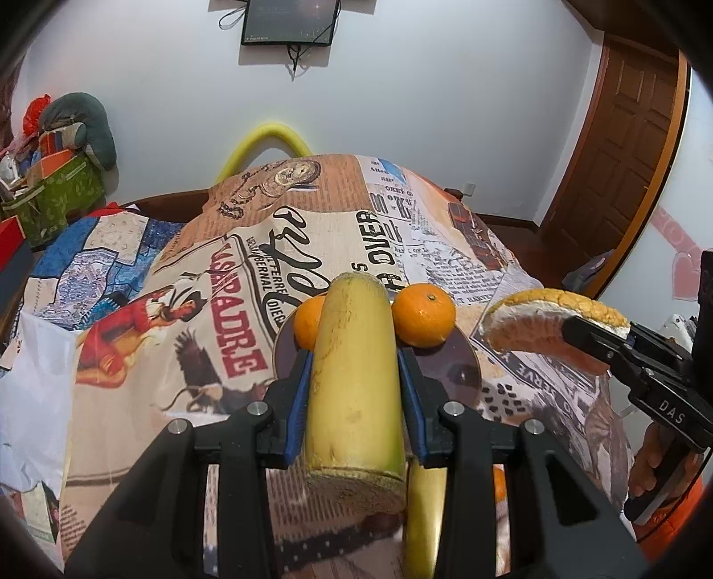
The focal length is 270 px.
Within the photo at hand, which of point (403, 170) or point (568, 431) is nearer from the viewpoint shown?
point (568, 431)

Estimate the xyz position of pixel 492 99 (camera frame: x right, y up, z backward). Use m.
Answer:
(0.803, 1.123, -1.204)

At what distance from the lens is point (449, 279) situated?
0.386 m

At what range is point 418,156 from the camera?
4.687ft

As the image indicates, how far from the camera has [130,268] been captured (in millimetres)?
534

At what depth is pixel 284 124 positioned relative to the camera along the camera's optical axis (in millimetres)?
1129

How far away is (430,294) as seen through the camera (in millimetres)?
261

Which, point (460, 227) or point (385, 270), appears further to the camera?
point (460, 227)

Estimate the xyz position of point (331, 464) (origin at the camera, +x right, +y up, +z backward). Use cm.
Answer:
(-0.8, -5.4, -7.1)

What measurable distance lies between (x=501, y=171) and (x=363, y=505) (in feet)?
6.695

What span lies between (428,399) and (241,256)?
344mm

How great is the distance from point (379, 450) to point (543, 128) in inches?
86.97

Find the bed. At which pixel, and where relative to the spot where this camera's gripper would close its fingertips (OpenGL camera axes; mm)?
[178, 290], offset (-221, 31, -158)

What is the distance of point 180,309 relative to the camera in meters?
0.259

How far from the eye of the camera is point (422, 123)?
1282 mm

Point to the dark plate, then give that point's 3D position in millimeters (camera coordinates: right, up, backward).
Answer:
[464,361], at (108, -75, -257)

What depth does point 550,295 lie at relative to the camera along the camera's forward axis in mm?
149

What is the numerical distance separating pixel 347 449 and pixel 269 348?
0.626 feet

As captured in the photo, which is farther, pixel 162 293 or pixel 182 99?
pixel 182 99
